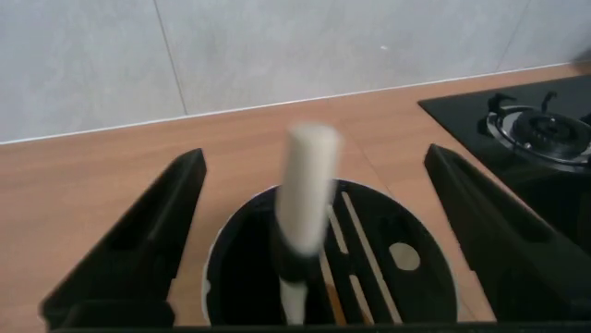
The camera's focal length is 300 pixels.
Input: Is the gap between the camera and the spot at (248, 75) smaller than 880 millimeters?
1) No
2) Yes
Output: 2
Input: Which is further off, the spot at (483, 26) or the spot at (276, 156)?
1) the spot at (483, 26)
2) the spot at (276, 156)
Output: 1
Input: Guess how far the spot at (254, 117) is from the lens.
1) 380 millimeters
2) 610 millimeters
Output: 2
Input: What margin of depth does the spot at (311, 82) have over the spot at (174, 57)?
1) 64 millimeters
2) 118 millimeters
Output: 2
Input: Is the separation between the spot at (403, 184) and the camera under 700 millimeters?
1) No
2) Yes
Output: 2
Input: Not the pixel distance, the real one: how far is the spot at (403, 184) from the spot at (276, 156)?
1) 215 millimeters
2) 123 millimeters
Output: 1
